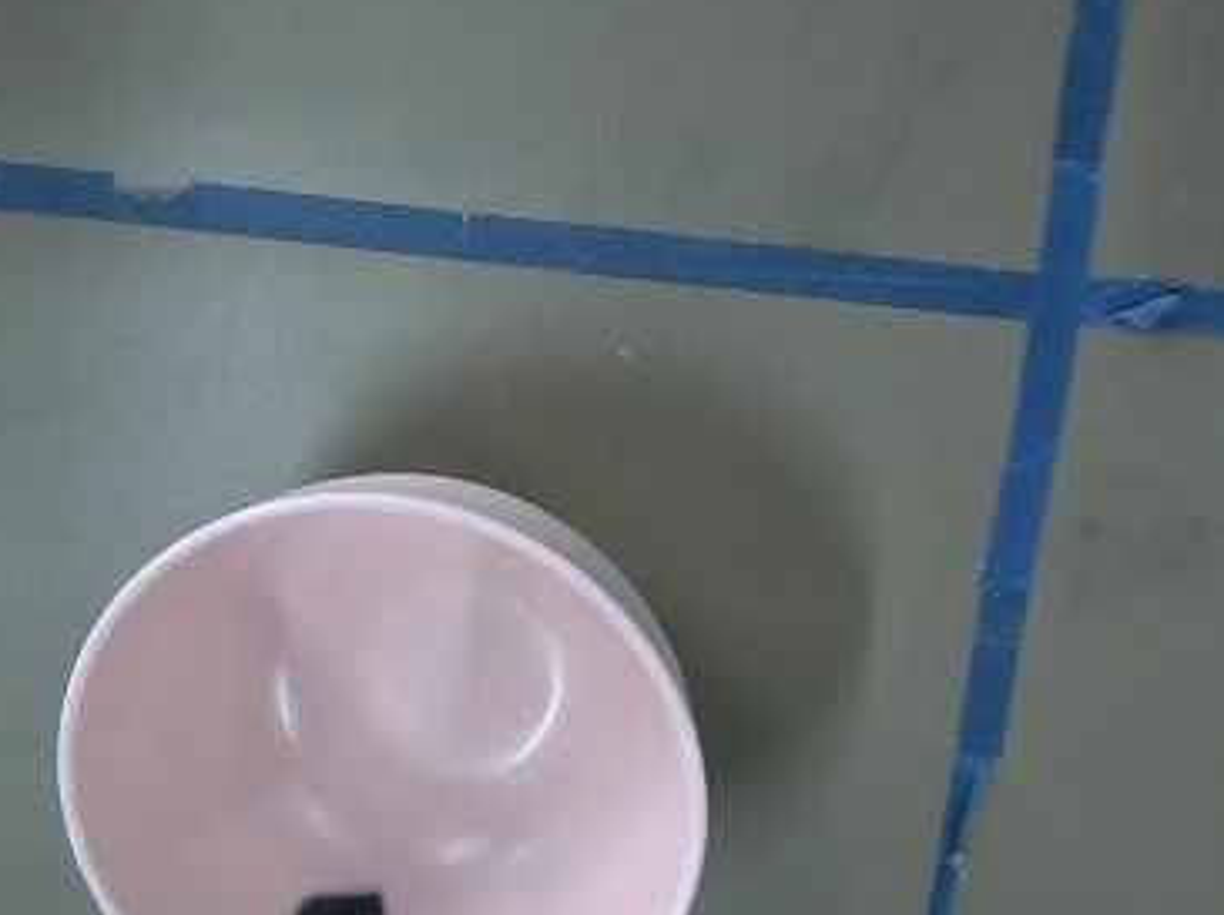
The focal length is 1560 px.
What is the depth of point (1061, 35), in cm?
29.1
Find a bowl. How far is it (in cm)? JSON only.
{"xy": [390, 688], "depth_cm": 33.1}
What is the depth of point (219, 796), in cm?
31.4
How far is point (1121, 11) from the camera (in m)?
0.289
